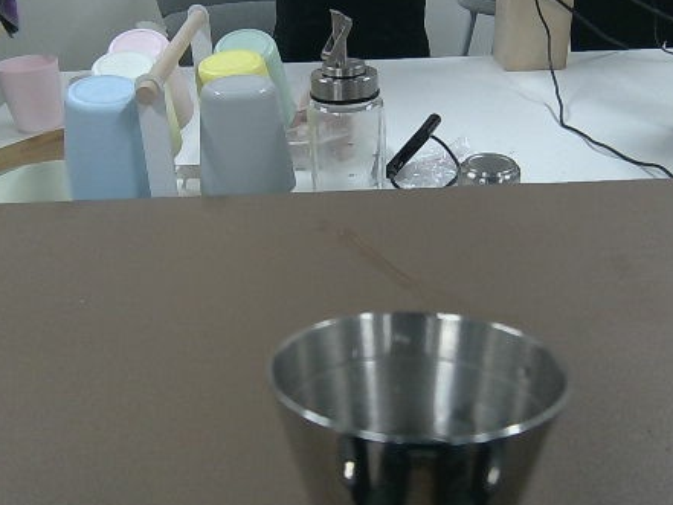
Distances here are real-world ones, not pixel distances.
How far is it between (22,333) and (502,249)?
267 mm

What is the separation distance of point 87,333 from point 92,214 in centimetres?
13.3

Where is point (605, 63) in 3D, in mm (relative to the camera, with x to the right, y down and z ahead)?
(412, -290, 1072)

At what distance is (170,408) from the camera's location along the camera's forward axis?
1.032 ft

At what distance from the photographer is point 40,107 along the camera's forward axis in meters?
0.872

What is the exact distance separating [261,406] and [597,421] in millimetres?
143

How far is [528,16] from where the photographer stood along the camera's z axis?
101.1 centimetres

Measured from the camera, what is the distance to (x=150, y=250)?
0.430 meters

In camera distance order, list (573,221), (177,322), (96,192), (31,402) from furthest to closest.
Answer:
(96,192) → (573,221) → (177,322) → (31,402)

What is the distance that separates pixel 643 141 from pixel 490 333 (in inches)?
26.67

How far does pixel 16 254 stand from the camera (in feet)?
1.417

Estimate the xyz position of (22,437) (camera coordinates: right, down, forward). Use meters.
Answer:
(-0.132, 0.077, 0.303)

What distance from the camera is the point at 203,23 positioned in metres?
0.667

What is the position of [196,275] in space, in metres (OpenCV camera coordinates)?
(-0.080, 0.013, 0.405)

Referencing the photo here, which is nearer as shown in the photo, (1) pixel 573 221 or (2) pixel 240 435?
(2) pixel 240 435

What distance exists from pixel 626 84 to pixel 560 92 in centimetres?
10.4

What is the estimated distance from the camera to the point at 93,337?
359mm

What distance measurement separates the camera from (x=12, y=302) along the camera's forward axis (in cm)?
38.8

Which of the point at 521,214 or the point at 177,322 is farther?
the point at 521,214

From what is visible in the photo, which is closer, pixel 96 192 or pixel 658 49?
pixel 96 192

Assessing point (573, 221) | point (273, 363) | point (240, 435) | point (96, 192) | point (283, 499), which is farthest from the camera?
point (96, 192)

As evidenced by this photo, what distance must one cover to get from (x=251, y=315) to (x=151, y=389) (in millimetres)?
67

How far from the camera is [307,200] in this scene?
48.1 cm
